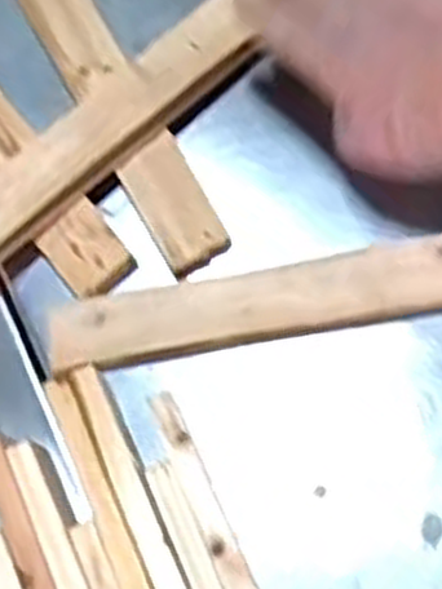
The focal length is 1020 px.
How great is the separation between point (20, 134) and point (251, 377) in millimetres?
198

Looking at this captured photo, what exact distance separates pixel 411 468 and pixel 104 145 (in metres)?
0.249

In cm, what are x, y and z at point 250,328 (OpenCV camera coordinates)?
(1.6, 1.9, 56.1)

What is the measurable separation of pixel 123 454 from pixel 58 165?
0.167 m

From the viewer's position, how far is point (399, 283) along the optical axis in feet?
1.819

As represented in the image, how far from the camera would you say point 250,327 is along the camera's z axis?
0.561 metres

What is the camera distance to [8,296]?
60.0 cm

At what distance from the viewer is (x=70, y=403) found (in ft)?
1.757

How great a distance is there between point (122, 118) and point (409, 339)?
20.6cm

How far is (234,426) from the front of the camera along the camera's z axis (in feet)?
1.831

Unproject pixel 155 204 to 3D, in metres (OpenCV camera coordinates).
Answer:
(-0.037, -0.051, 0.586)

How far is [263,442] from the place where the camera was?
554mm

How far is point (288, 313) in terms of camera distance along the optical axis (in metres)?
0.560

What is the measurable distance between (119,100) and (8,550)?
0.846 feet

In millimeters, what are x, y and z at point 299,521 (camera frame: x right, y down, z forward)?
(42, 121, 538)

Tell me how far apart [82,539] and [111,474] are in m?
0.035

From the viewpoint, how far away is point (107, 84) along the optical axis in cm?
60.6

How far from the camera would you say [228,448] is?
1.819ft
